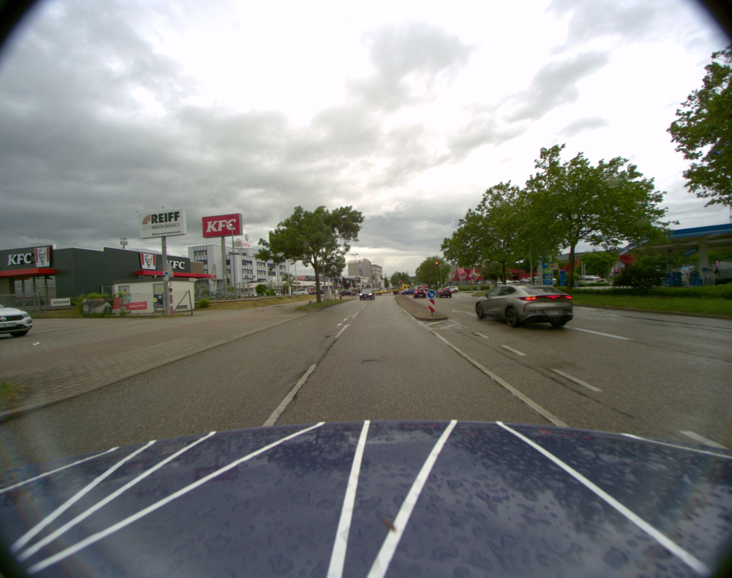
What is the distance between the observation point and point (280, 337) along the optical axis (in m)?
9.43

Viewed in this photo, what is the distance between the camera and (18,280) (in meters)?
24.9

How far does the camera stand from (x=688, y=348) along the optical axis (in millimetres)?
6391

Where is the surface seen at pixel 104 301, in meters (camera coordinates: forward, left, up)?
(16.63, 16.98, -0.62)

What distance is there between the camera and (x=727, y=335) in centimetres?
775

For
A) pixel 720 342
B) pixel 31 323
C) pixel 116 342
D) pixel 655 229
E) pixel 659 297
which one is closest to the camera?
pixel 720 342

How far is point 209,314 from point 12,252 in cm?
2419

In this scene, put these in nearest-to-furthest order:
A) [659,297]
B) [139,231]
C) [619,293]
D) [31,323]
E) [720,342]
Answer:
[720,342]
[31,323]
[139,231]
[659,297]
[619,293]

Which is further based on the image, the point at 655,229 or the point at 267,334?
the point at 655,229

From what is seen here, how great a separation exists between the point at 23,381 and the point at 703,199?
2548 cm

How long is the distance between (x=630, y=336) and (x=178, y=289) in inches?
1042

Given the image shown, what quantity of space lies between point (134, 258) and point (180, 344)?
1121 inches

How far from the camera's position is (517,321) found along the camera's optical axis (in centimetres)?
907

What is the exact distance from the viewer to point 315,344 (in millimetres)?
8082

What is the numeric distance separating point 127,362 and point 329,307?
1770 cm

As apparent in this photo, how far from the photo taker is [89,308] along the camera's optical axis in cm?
1688

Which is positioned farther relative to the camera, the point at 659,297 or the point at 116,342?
the point at 659,297

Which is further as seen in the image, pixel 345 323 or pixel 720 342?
pixel 345 323

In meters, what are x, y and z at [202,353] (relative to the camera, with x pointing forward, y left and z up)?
(7.20, 4.61, -1.71)

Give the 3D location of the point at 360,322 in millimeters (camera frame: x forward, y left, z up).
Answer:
(12915, 361, -1523)

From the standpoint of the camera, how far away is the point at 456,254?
33.6 meters

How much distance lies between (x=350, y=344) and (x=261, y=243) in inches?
640

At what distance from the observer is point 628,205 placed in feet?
52.3
